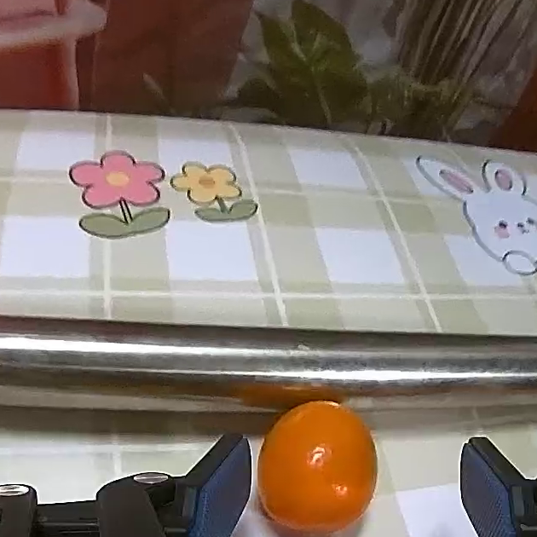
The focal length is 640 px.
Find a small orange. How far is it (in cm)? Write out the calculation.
Position in the image: (315, 463)
Edges: (307, 532), (329, 400)
Apparent size = √((329 − 307)² + (532 − 400)²) = 134 px
Physical size ≈ 3.9 cm
Distance = focal length × physical size ÷ apparent size = 640 × 3.9 ÷ 134 = 18.6 cm
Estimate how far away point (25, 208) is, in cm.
23.1
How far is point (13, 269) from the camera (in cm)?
21.0
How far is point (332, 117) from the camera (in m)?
0.559
